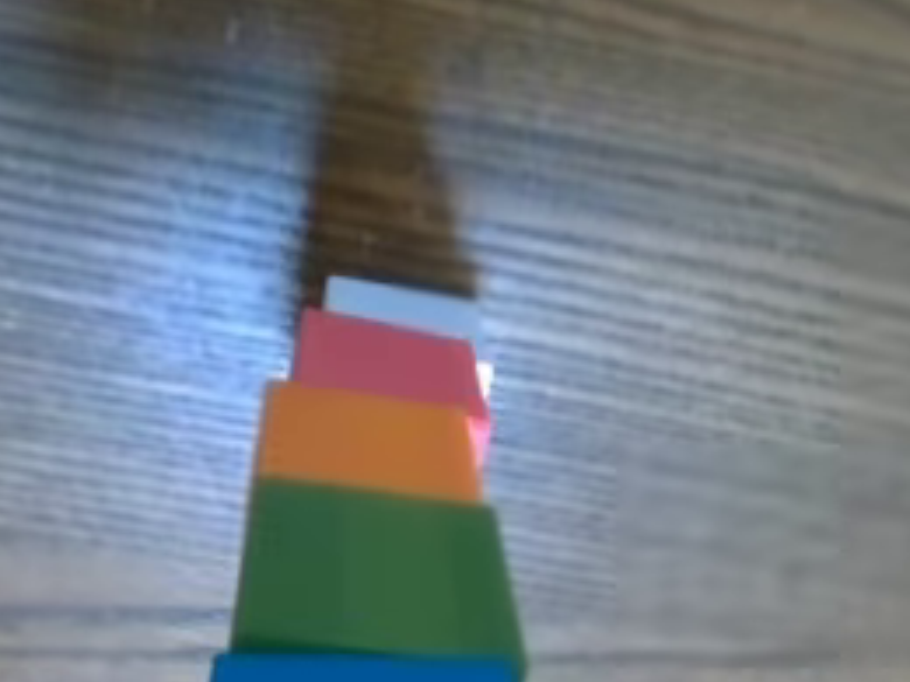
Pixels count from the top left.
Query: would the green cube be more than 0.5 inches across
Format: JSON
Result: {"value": true}
